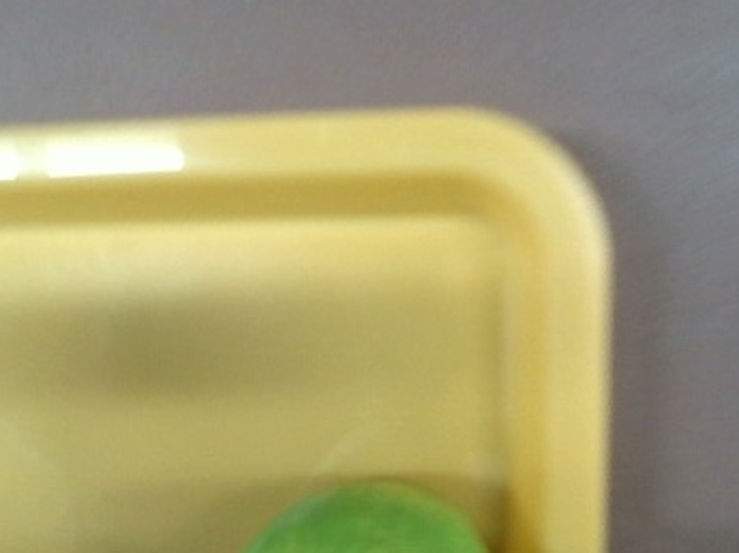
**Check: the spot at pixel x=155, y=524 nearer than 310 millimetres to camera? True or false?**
true

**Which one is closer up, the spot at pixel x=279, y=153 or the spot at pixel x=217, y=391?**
the spot at pixel x=279, y=153

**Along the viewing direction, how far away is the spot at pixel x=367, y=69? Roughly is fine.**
about 226 millimetres

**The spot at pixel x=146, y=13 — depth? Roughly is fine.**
about 238 millimetres

